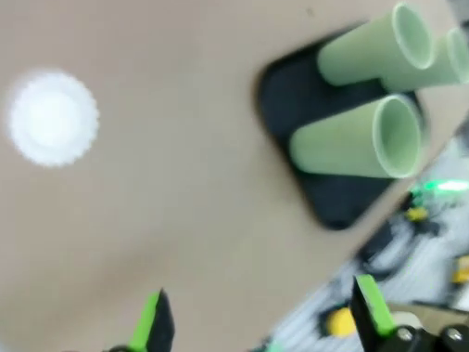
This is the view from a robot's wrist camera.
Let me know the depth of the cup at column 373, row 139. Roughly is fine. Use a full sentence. The cup at column 373, row 139 lies at roughly 31 cm from the camera.
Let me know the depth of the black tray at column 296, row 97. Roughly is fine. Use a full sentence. The black tray at column 296, row 97 lies at roughly 46 cm from the camera.
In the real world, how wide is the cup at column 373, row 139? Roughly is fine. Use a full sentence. To grasp the cup at column 373, row 139, the gripper must open about 7 cm.
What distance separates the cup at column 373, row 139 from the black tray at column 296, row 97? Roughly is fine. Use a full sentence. As the crow flies, the cup at column 373, row 139 to the black tray at column 296, row 97 is 17 cm.
